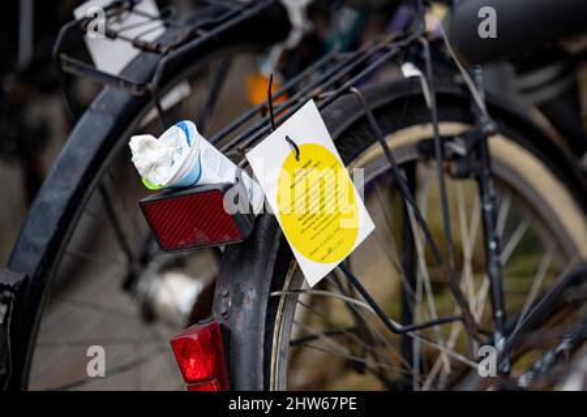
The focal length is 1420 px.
Is the yellow notice tag at column 311, row 193 nearer to the point the photo was taken from than the spot at column 528, row 136? Answer yes or no.
=> yes
whats closer to the camera the spot at column 532, row 143 or the red tail light at column 195, row 218
=> The red tail light at column 195, row 218.
Tell me how far into the scene the spot at column 454, row 93 sits, measured from the camera.
=> About 1.63 m.
Depth reading at the spot at column 513, row 43?
=> It's 1.53 m away.
